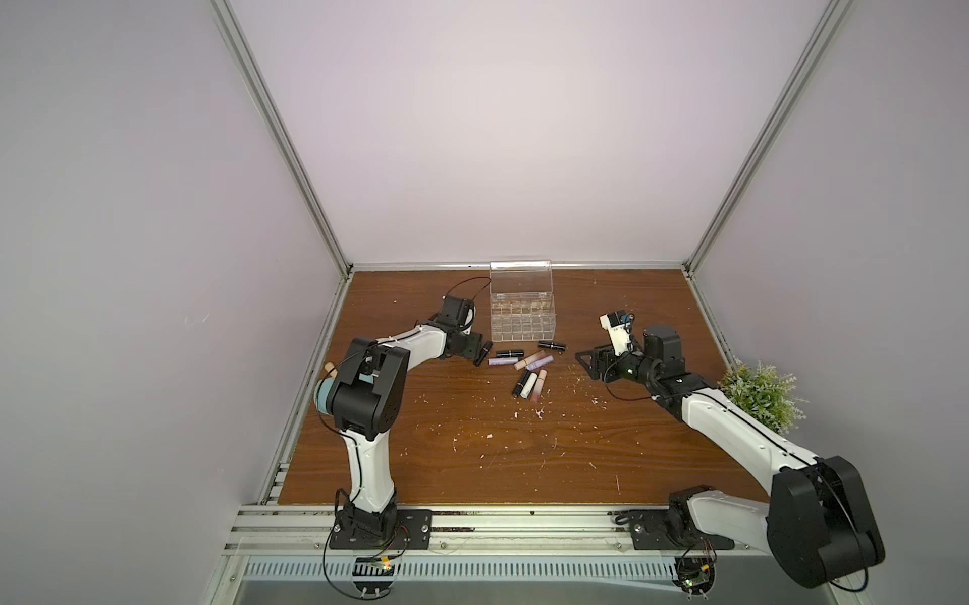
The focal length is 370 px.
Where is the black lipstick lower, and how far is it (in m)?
(525, 373), 0.970 m
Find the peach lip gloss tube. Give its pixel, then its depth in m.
(520, 364), 0.982 m
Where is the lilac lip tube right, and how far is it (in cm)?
(545, 360), 99.3 cm
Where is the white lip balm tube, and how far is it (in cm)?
(530, 380), 95.4 cm
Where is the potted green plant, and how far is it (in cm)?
(767, 392), 74.7 cm
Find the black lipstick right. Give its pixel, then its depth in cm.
(542, 343), 103.2 cm
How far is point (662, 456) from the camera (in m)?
0.844
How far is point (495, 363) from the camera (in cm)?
98.9
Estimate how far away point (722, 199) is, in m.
1.060
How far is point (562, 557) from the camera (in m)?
0.724
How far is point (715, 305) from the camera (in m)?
1.168
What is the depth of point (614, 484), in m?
0.806
